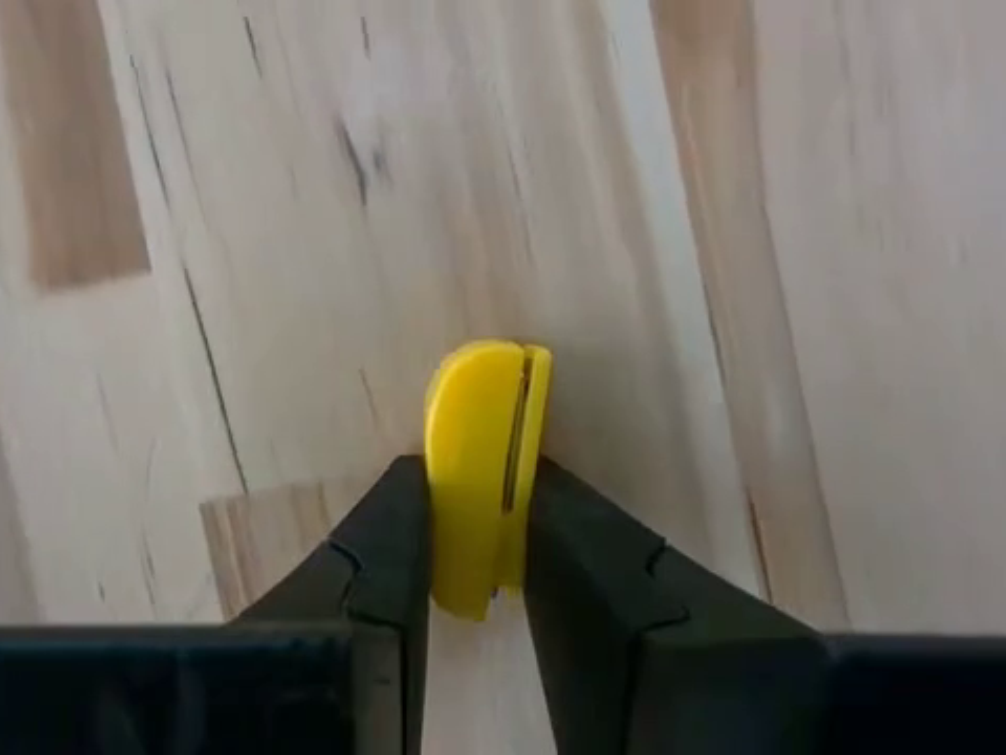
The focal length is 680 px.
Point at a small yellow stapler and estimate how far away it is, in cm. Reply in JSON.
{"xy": [483, 472], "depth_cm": 9.1}
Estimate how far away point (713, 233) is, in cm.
11.1
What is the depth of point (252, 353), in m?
0.115
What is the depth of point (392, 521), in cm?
8.2
